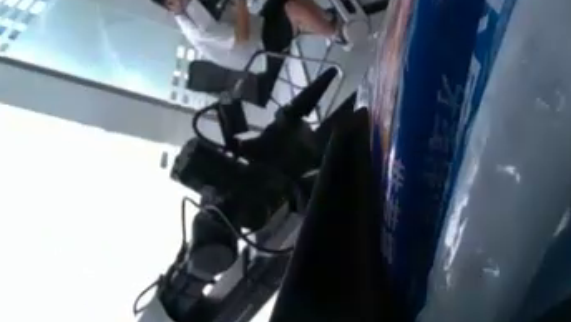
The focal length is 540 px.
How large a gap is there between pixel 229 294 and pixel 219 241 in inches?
3.17

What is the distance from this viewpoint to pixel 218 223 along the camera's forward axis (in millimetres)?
666

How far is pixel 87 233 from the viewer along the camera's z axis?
222.8cm

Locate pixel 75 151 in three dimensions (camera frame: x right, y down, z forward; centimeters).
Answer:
(-91.6, -4.0, 253.0)

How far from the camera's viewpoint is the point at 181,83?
314.4cm

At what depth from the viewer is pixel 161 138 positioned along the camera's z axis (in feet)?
9.270

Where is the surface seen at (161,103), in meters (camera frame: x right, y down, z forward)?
(-0.601, -0.285, 2.796)

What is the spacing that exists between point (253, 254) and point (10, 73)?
2.356m

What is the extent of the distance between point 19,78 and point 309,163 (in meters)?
2.379

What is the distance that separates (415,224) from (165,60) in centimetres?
333.4

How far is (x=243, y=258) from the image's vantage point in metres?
0.690

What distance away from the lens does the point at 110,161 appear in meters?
2.560

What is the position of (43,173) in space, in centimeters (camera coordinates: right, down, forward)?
(-99.1, 5.2, 239.0)

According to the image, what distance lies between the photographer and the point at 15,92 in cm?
266.9

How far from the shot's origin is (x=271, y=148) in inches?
25.91

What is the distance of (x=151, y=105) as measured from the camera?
9.081 ft
